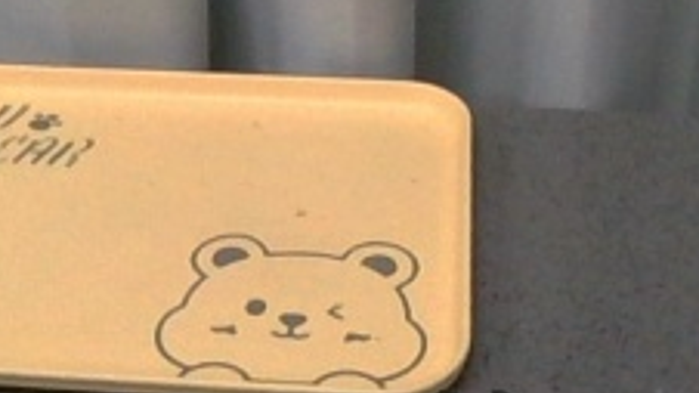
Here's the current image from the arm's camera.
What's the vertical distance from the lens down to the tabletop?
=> Around 33.2 centimetres.
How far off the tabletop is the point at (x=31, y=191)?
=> Around 0.0 centimetres.
